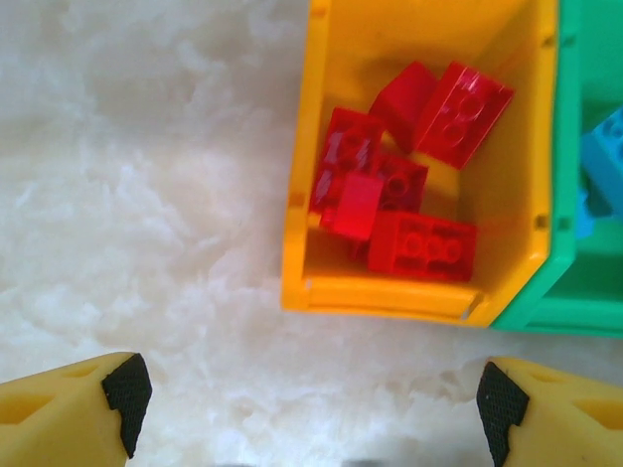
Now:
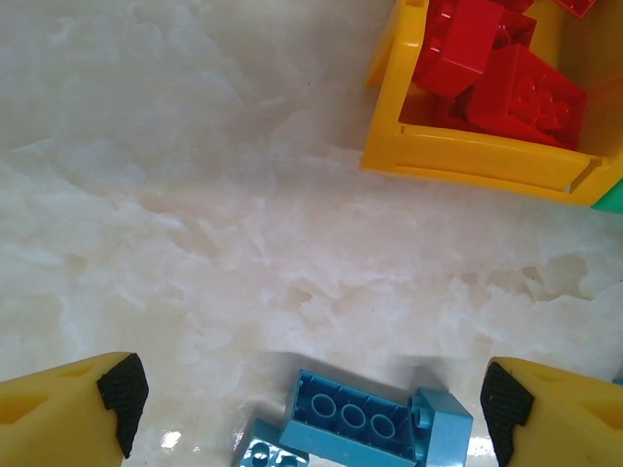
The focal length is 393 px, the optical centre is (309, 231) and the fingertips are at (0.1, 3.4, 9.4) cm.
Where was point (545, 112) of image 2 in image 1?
[436, 254]
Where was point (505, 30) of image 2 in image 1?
[403, 174]
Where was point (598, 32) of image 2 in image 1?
[482, 175]
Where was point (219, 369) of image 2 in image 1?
out of view
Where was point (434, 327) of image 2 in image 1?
[364, 433]
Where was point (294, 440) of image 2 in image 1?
out of view
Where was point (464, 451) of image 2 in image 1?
out of view
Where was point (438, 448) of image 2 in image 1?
out of view
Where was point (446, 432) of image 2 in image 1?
out of view
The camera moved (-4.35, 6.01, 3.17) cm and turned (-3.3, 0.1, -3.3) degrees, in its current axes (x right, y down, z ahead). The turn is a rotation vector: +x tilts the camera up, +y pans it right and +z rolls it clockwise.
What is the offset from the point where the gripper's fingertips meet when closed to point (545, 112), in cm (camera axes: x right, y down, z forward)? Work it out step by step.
Same point in image 1: (436, 254)
Lens distortion: small
Corrected for the turn = (436, 254) rotated by (3.3, -0.1, 3.3) degrees = (434, 239)
Shift in y = 239 − 112 = 127 px
Pixels from centre = 239 − 231 = 8 px
Depth = (focal length × move down − pixels from centre × move ahead) / shift = (393 × 6.01 − 8 × 3.17) / 127 = (2361.93 − 25.36) / 127 = 2336.57 / 127 = 18.4 cm
Right of the camera ≈ 11.3 cm
Down from the camera ≈ -5.6 cm
Offset = (right, down, depth) − fingertips = (11.3, -5.6, 18.4) − (0.1, 3.4, 9.4) = (11.2, -9.0, 9.0) cm
Would closing now pinch that exact spot? no
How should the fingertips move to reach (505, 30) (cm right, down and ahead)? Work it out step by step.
Same point in image 1: (403, 174)
Lens distortion: small
Corrected for the turn = (403, 174) rotated by (3.3, -0.1, 3.3) degrees = (407, 156)
Shift in y = 156 − 30 = 126 px
Pixels from centre = 156 − 231 = -75 px
Depth = (focal length × move down − pixels from centre × move ahead) / shift = (393 × 6.01 − (-75) × 3.17) / 126 = (2361.93 − (-237.75)) / 126 = 2599.68 / 126 = 20.6 cm
Right of the camera ≈ 10.4 cm
Down from the camera ≈ -10.7 cm
Offset = (right, down, depth) − fingertips = (10.4, -10.7, 20.6) − (0.1, 3.4, 9.4) = (10.3, -14.1, 11.2) cm
Would closing now pinch that exact spot? no
